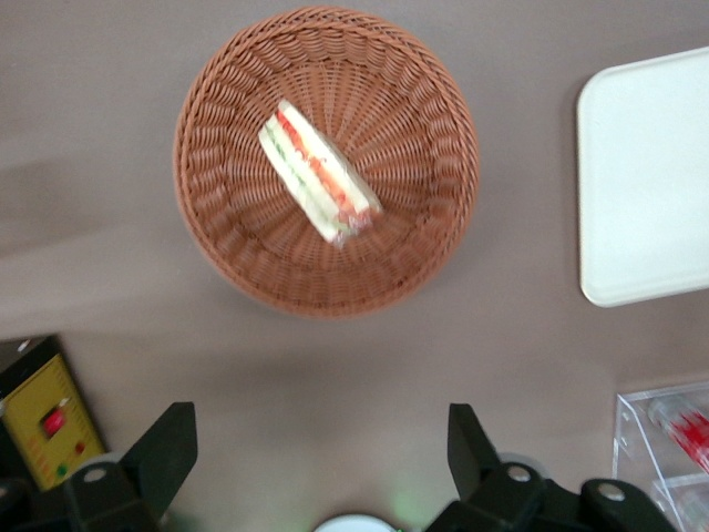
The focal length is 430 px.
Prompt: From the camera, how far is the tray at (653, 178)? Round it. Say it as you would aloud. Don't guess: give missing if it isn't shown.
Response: Forty-seven centimetres

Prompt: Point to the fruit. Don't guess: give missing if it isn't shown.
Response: missing

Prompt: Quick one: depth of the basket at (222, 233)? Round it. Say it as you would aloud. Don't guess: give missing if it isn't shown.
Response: Forty-five centimetres

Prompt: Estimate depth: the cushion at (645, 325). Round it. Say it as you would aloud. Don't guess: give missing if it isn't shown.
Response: missing

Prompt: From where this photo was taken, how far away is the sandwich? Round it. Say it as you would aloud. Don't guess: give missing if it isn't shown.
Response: Thirty-seven centimetres

